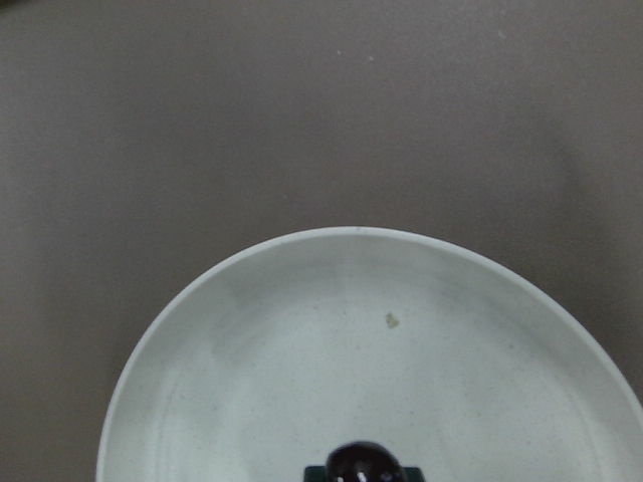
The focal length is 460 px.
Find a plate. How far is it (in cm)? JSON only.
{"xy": [325, 338], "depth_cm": 18.8}
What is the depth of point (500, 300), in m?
0.160
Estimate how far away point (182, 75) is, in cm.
21.7
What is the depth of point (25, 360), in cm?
22.3
